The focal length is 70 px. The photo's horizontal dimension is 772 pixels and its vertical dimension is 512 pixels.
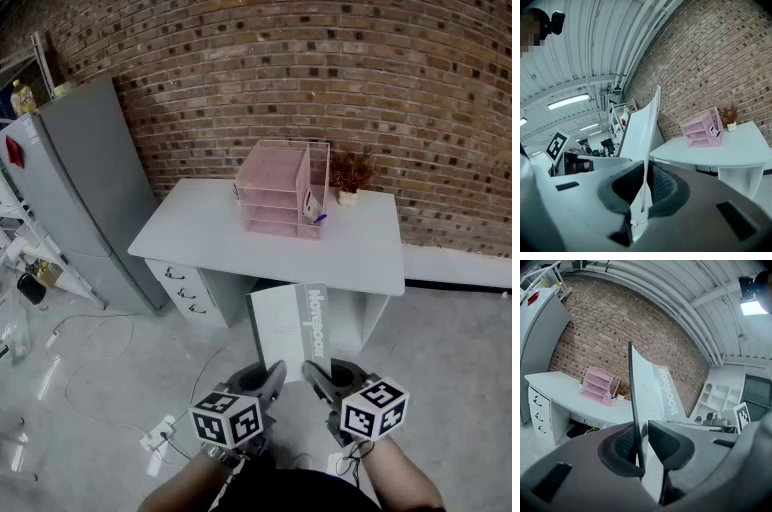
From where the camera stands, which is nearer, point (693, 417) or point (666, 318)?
point (666, 318)

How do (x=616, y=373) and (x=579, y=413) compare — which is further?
(x=616, y=373)

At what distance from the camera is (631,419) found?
64.9 centimetres

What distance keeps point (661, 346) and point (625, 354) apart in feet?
2.06

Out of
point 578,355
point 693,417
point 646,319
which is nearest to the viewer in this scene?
point 578,355

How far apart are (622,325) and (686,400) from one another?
2.07m

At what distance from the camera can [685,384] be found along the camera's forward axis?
160.2 centimetres

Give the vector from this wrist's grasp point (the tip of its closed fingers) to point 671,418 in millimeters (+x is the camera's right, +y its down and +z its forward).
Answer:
(48, 14, 27)

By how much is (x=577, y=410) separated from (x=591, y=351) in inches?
30.66

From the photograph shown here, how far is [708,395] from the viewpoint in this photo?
1615 millimetres

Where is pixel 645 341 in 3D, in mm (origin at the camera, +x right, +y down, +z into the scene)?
(1, -696, 1038)

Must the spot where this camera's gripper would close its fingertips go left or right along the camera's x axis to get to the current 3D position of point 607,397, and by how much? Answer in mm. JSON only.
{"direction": "left", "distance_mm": 385}

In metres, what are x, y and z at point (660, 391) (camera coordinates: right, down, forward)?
(0.031, 0.011, 0.155)

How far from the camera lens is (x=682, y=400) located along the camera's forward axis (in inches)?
65.94

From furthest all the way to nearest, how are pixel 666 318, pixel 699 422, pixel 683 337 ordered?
pixel 699 422 > pixel 683 337 > pixel 666 318

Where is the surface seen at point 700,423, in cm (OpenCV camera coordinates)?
(135.0, 92.3, 151.2)

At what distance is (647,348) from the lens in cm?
108.0

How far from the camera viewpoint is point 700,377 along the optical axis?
71.59 inches

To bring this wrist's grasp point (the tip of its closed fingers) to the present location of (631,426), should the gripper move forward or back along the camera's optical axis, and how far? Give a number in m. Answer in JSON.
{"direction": "back", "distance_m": 0.020}

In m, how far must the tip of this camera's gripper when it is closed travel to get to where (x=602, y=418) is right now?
0.53

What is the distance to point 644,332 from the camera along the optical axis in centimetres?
99.5

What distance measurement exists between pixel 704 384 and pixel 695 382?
1.027 feet

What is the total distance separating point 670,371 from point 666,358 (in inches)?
9.72

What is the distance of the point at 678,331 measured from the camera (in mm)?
1231

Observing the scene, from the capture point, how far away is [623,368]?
101.1 centimetres

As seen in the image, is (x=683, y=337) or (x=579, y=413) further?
(x=683, y=337)

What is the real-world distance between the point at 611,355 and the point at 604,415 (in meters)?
0.78
